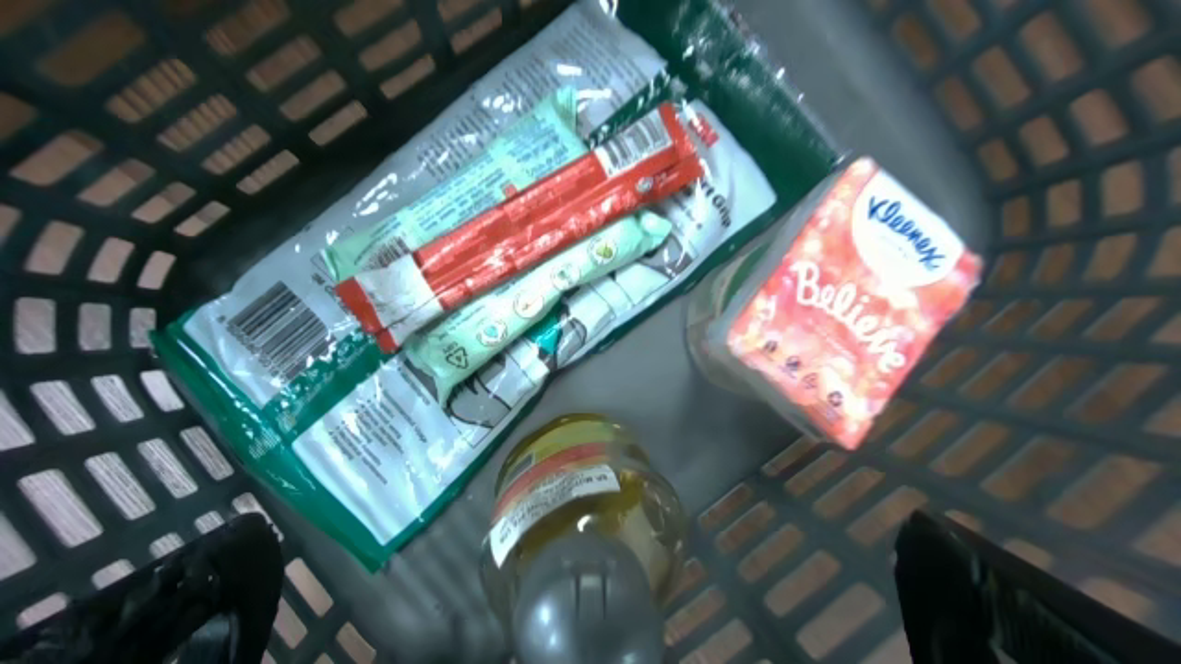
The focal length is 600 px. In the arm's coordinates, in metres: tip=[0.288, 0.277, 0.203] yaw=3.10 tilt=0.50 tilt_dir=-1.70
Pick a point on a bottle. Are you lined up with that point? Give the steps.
Bottle: pixel (584, 543)
Going straight down, the gripper lands at: (577, 474)
Gap right in the image: about 0.001 m
Gap up in the image: about -0.009 m
Image right, in the arm's axes = (cos(yaw), sin(yaw)) = (cos(3.10), sin(3.10)) = (-0.999, 0.042)
Image up, in the arm's axes = (-sin(yaw), cos(yaw)) = (-0.042, -0.999)
Move = gap right * image right + gap up * image up = 0.001 * (-0.999, 0.042) + (-0.009) * (-0.042, -0.999) = (-0.001, 0.009) m
New position = tip + move = (0.288, 0.277) + (-0.001, 0.009) = (0.287, 0.286) m
Length of the move = sqrt((-0.001)^2 + 0.009^2) = 0.009 m
Lined up (within 0.02 m)? 0.009 < 0.02, so yes
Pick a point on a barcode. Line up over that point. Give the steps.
Barcode: pixel (281, 331)
Going straight down, the gripper lands at: (577, 474)
Gap right in the image: about -0.123 m
Gap up in the image: about 0.039 m
Image right, in the arm's axes = (cos(yaw), sin(yaw)) = (cos(3.10), sin(3.10)) = (-0.999, 0.042)
Image up, in the arm's axes = (-sin(yaw), cos(yaw)) = (-0.042, -0.999)
Move = gap right * image right + gap up * image up = -0.123 * (-0.999, 0.042) + 0.039 * (-0.042, -0.999) = (0.121, -0.044) m
New position = tip + move = (0.288, 0.277) + (0.121, -0.044) = (0.409, 0.233) m
Length of the move = sqrt(0.121^2 + (-0.044)^2) = 0.129 m
Lined up before the move (within 0.02 m)? 0.129 >= 0.02, so no
